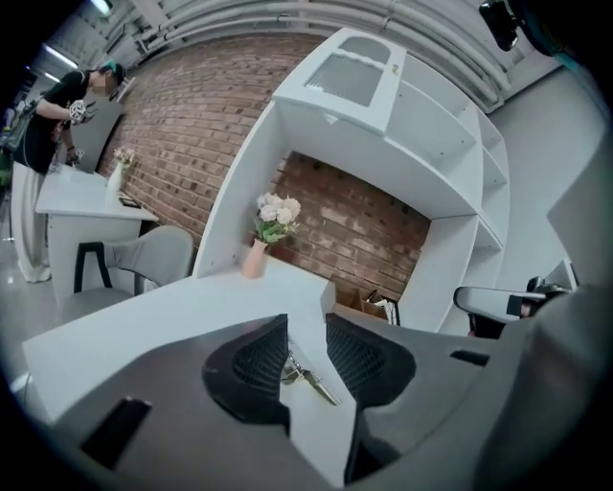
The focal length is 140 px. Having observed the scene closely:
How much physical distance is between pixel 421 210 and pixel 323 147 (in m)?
0.478

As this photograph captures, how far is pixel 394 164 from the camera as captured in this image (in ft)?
1.162

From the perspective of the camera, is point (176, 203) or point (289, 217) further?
point (176, 203)

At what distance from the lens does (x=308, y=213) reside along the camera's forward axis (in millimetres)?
603

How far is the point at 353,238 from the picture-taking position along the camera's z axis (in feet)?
2.006

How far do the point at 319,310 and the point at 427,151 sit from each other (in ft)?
2.817

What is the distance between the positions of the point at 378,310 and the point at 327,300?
0.592 ft

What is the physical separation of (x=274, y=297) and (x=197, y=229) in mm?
526

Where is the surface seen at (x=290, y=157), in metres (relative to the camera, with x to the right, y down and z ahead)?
(-0.077, -0.387, 0.586)

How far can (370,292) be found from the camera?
1.584ft

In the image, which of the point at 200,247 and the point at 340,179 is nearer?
the point at 200,247

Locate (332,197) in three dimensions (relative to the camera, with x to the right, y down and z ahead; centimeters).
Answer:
(10.6, -20.4, 59.9)

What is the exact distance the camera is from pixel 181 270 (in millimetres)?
459

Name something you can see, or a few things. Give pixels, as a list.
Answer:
- clip (308, 376)

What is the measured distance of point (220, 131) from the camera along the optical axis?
0.572 m

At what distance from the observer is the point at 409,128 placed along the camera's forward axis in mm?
452

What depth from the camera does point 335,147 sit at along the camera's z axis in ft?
1.316
